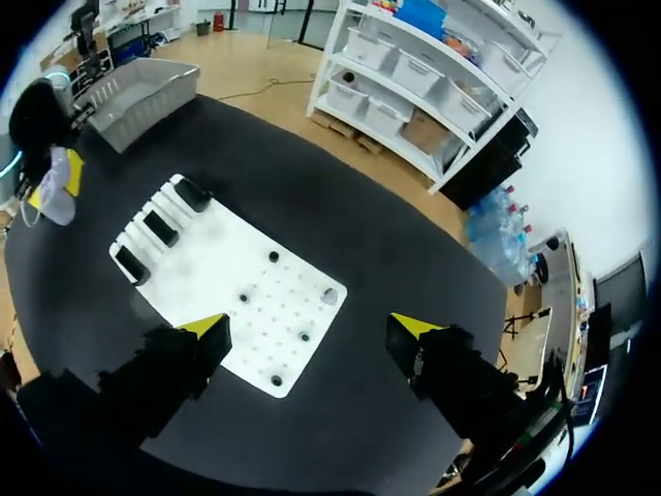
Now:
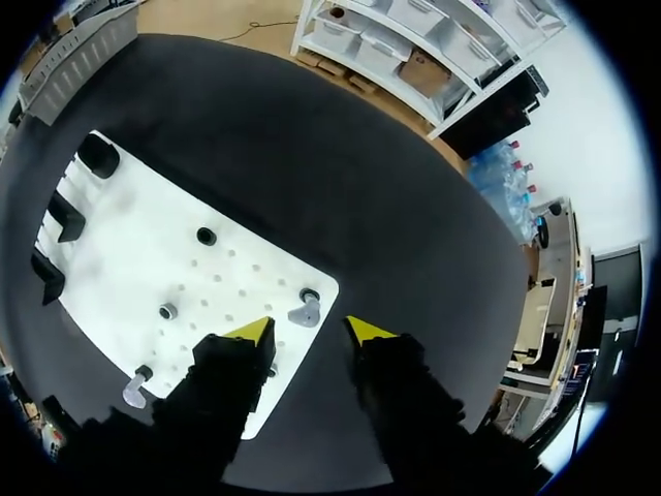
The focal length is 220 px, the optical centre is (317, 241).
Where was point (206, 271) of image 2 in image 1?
[271, 277]
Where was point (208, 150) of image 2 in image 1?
[270, 208]
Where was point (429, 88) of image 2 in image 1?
[429, 145]
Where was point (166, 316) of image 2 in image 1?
[244, 300]
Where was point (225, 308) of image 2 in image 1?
[281, 299]
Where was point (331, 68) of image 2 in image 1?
[341, 129]
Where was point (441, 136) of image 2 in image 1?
[441, 191]
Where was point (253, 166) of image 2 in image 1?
[298, 221]
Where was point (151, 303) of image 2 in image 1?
[231, 294]
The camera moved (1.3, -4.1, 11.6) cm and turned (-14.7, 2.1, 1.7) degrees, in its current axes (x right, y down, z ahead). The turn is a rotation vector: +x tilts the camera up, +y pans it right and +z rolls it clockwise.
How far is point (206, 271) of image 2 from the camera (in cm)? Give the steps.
In image 1: (271, 277)
Lens distortion: too large to triangulate
Estimated depth: about 13.3 cm
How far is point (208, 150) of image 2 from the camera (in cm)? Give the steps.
In image 1: (270, 208)
Lens distortion: too large to triangulate
Estimated depth: about 15.1 cm
